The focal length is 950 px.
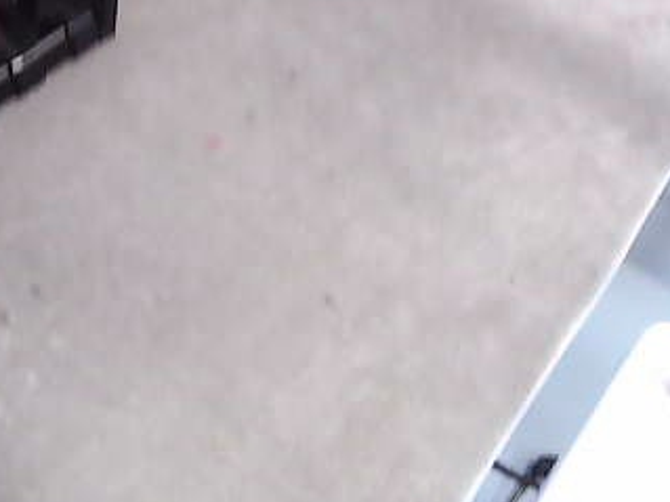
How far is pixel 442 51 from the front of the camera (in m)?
0.719

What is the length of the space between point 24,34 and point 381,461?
32.9cm

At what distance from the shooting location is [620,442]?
55.1cm

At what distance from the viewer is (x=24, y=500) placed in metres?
0.433

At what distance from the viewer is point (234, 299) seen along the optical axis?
21.16 inches

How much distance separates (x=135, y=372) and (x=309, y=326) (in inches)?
4.12

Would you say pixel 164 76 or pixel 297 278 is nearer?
pixel 297 278

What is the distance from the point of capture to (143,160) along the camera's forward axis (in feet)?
1.912

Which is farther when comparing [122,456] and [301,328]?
[301,328]

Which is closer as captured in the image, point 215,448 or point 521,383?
point 215,448

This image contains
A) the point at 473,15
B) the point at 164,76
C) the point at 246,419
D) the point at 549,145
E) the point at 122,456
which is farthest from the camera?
the point at 473,15

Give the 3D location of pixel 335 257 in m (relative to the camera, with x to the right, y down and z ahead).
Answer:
(0.000, 0.004, 0.576)

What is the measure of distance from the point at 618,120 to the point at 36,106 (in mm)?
411

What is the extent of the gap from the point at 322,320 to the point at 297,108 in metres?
0.168

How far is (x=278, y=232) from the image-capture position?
57.6 centimetres

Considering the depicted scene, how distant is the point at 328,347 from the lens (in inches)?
21.06

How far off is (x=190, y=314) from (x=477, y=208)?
0.699ft

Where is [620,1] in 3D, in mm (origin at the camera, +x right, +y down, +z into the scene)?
(231, -201, 817)

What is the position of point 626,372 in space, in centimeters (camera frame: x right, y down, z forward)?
(17.7, 7.4, 58.3)

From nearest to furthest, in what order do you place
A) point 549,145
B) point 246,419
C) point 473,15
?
point 246,419
point 549,145
point 473,15

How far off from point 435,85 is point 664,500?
12.76 inches

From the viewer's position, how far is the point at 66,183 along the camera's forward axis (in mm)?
558

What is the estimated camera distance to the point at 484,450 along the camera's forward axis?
0.521m
